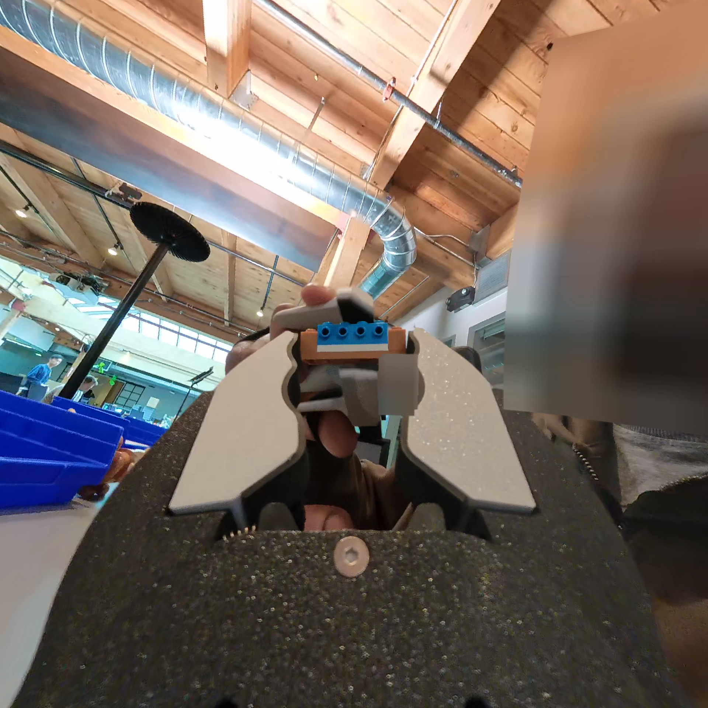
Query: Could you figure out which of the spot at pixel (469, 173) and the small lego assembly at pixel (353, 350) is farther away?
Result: The more distant is the spot at pixel (469, 173).
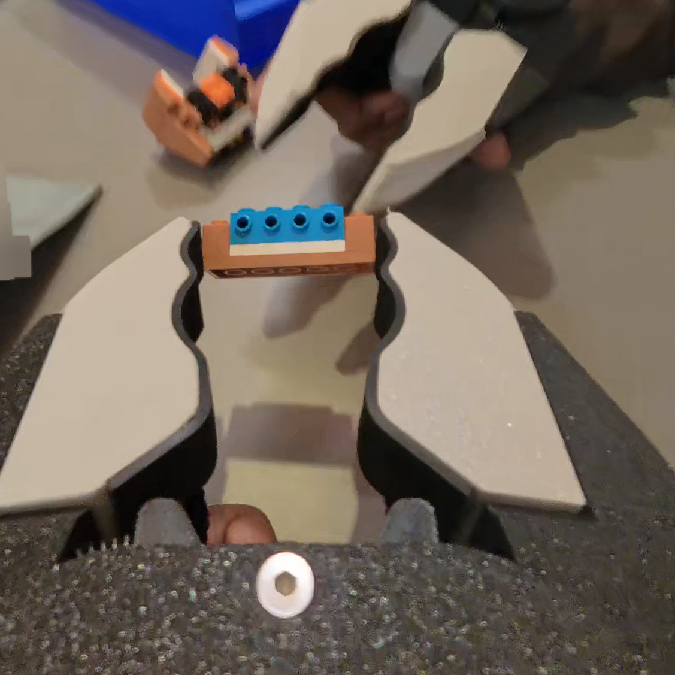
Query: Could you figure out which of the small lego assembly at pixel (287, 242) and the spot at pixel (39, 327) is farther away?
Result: The more distant is the small lego assembly at pixel (287, 242).
